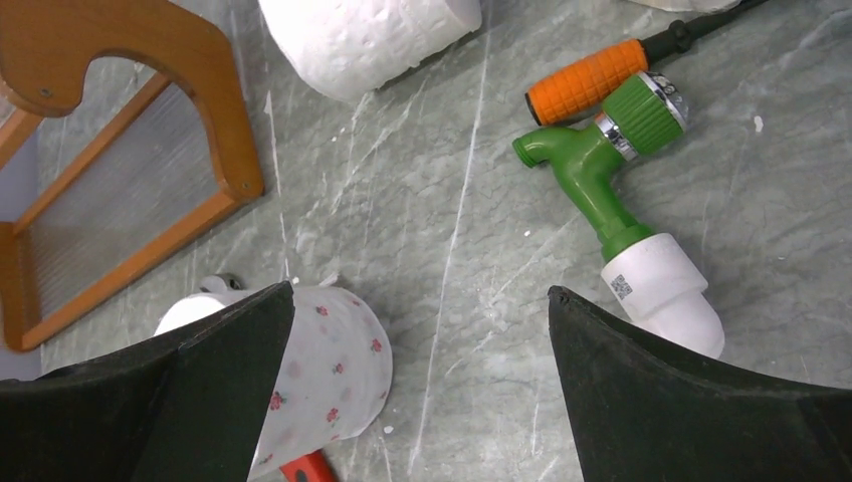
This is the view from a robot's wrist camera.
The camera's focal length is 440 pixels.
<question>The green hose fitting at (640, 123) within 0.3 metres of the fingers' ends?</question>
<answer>Yes.</answer>
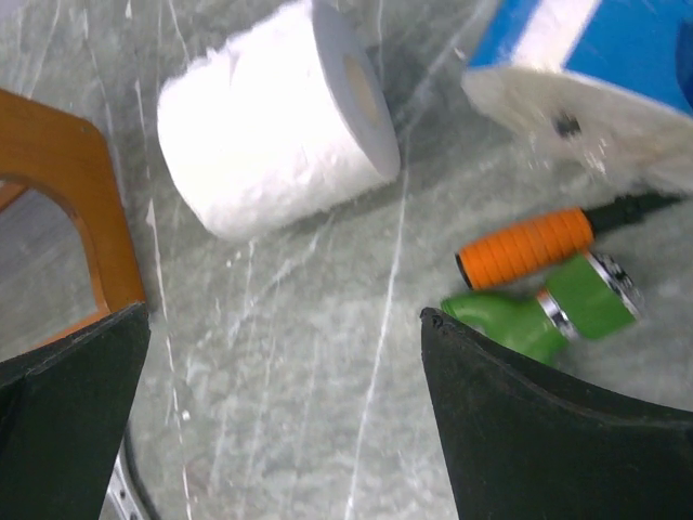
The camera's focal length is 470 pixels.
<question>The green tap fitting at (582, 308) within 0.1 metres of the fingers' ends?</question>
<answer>No.</answer>
